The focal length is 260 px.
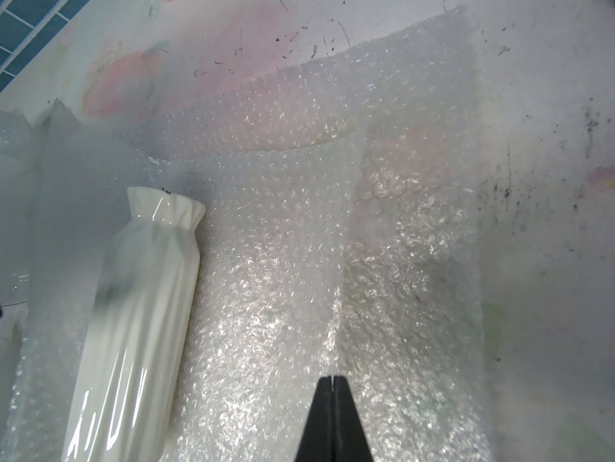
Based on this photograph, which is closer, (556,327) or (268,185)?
(556,327)

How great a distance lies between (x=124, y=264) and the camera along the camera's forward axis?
189 millimetres

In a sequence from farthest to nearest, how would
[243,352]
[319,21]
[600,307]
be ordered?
1. [319,21]
2. [243,352]
3. [600,307]

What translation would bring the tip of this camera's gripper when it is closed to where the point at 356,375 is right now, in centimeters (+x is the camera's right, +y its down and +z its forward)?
(2.2, 2.6, 5.6)

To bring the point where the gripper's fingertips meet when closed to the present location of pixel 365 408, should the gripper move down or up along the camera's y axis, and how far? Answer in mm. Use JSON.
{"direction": "down", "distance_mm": 42}

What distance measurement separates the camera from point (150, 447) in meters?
0.184

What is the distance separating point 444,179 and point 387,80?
0.249ft

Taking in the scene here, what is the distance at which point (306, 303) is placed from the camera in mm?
171

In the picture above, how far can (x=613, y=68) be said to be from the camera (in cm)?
11.9

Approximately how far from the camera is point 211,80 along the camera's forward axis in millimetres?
266

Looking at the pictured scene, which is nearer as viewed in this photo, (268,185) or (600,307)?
(600,307)

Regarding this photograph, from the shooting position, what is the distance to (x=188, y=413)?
203 mm

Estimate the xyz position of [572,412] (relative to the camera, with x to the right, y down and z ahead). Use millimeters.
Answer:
(118, 75, 104)

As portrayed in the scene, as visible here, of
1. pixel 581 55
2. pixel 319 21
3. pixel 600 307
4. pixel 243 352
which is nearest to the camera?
pixel 600 307

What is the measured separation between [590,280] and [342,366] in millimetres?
130

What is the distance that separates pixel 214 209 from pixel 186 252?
4.4cm

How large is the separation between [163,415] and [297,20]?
306 mm

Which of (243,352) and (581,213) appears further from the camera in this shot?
(243,352)

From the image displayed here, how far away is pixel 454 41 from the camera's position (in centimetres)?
15.7

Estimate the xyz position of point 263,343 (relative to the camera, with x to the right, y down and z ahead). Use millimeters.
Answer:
(-30, 73, 181)

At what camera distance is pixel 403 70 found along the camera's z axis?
16.9cm

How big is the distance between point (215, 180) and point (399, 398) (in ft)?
0.671

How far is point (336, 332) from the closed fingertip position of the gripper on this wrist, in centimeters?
6.7

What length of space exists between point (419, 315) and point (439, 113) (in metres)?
0.113

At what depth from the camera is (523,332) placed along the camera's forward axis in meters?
0.117

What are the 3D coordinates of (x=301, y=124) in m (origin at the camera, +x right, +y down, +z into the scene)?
(-0.003, -0.075, 0.200)

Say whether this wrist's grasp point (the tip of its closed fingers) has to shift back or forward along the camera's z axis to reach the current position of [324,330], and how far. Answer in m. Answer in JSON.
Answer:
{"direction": "forward", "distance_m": 0.069}
